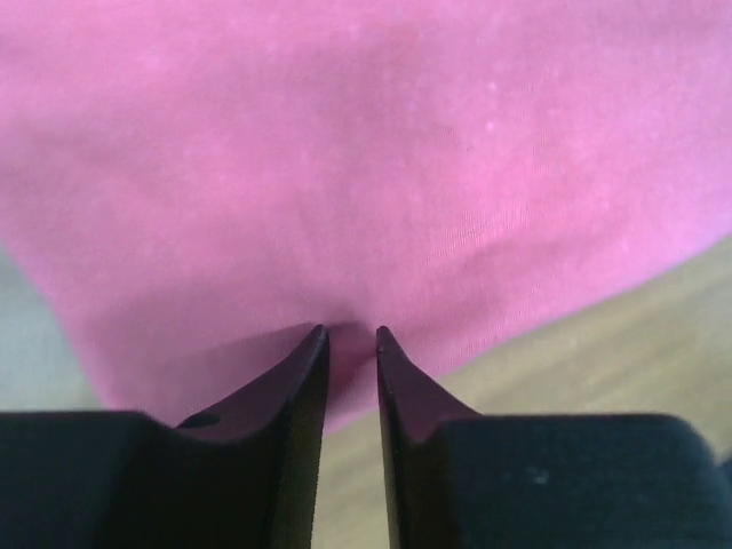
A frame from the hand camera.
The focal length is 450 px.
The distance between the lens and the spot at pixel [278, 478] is 8 centimeters.
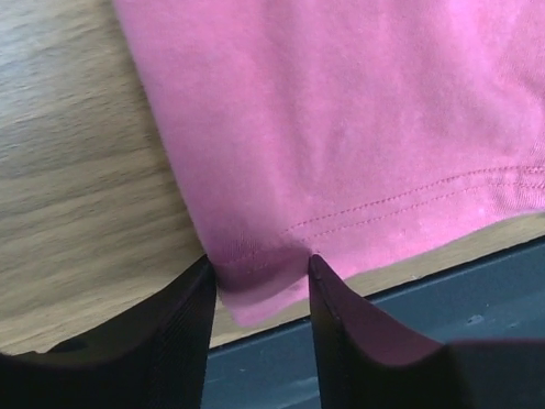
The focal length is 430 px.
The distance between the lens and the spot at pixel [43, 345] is 16 centimeters.
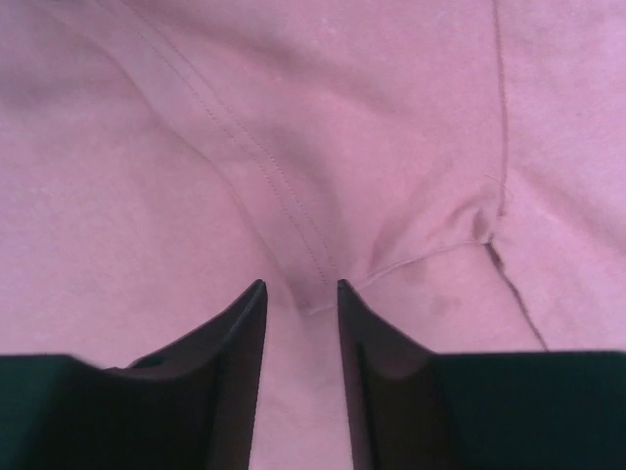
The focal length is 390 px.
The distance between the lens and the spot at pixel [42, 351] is 19 centimeters.
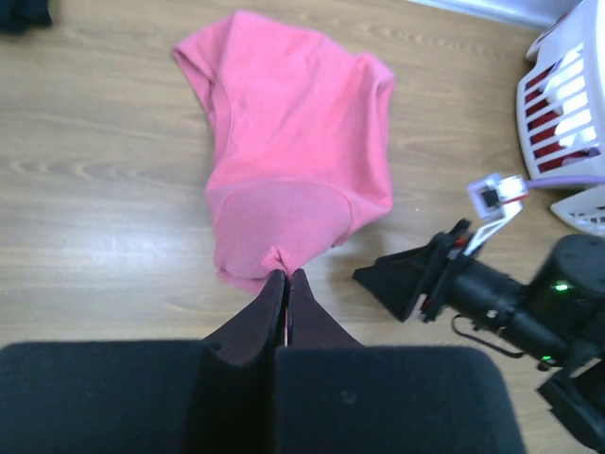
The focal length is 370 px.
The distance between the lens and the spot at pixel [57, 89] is 42 centimeters.
